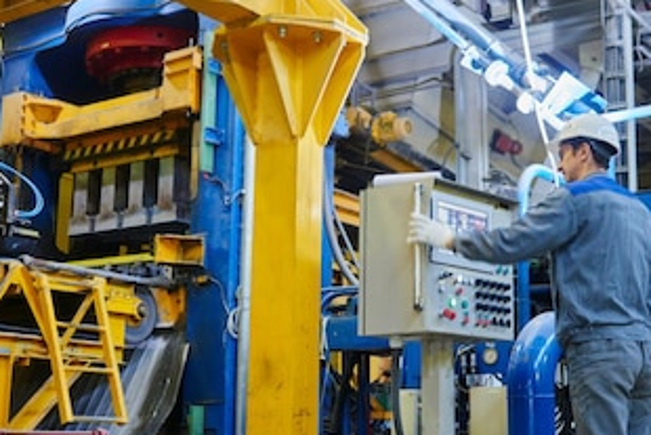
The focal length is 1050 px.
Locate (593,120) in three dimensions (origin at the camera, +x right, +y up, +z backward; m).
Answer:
(1.04, 0.38, -4.02)

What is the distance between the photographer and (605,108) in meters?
8.00

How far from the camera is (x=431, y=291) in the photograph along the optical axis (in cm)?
410

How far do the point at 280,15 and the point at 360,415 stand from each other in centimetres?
401

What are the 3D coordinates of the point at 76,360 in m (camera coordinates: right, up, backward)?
(-1.70, -0.98, -7.30)

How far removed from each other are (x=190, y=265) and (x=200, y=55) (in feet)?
5.12

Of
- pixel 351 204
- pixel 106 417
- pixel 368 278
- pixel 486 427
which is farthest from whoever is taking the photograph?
pixel 351 204

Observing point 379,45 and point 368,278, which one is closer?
point 368,278

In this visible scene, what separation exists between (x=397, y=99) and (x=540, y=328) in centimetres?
567

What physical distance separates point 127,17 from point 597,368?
19.4 ft

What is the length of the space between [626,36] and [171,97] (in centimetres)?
357

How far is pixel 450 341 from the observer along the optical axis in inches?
169

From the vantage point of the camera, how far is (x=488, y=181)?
418 inches

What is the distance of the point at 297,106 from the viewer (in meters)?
4.64

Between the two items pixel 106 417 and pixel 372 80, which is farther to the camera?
pixel 372 80

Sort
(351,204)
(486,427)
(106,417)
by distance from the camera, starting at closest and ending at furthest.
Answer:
(486,427) < (106,417) < (351,204)

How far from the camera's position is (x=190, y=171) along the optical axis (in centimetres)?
813

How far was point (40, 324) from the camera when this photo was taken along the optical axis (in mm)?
6755

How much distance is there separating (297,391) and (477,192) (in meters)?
1.14

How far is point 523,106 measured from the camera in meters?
7.95

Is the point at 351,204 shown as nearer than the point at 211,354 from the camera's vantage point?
No

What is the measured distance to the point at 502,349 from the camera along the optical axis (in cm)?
638

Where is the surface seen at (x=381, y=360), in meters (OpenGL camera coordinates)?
(0.52, -1.33, -9.71)
